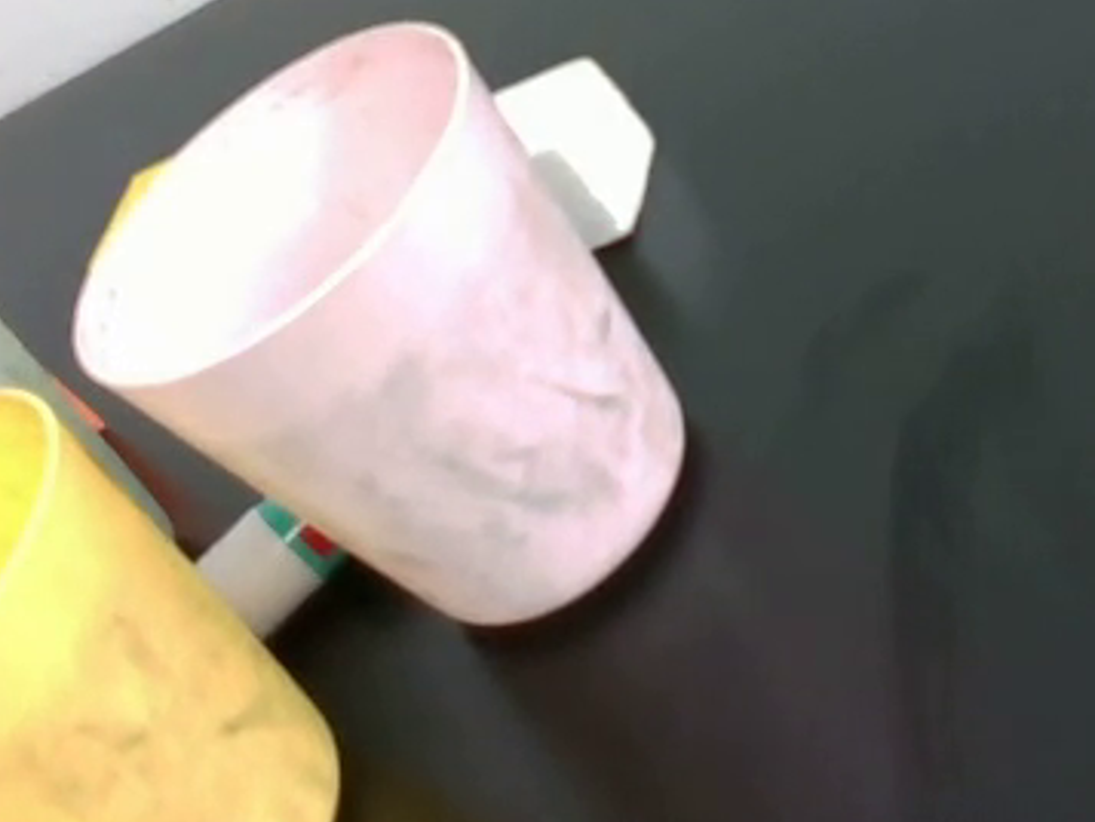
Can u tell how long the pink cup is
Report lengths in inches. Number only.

3.5

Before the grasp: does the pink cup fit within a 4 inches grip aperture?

yes

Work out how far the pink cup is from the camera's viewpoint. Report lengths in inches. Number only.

9.2

